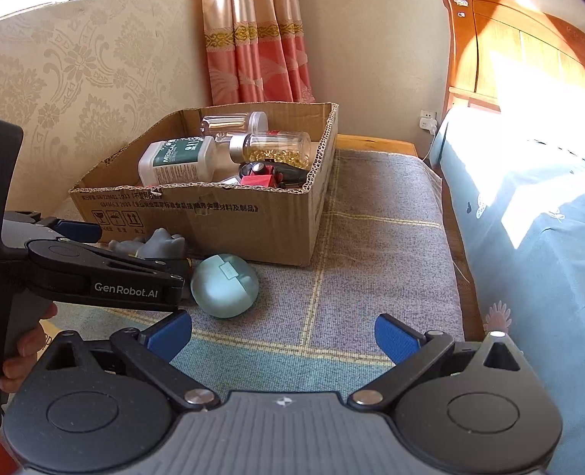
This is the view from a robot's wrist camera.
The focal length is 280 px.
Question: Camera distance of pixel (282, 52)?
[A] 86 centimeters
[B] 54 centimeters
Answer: A

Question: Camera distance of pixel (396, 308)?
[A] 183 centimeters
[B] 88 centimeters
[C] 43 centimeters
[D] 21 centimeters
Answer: D

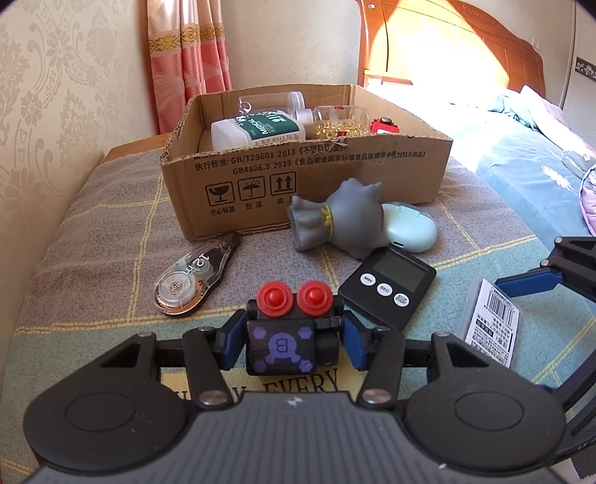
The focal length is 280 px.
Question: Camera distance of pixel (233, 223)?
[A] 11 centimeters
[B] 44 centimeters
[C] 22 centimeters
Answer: C

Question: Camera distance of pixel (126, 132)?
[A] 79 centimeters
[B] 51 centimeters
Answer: B

